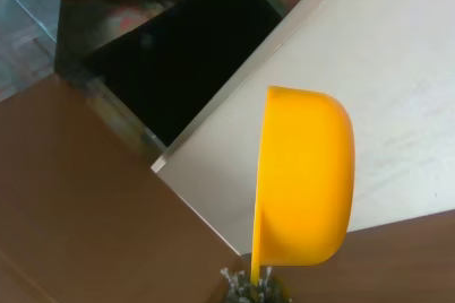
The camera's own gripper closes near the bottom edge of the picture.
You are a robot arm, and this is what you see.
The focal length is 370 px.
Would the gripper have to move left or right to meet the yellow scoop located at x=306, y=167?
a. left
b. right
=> b.
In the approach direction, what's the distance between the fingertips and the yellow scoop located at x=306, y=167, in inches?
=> 0.9 inches
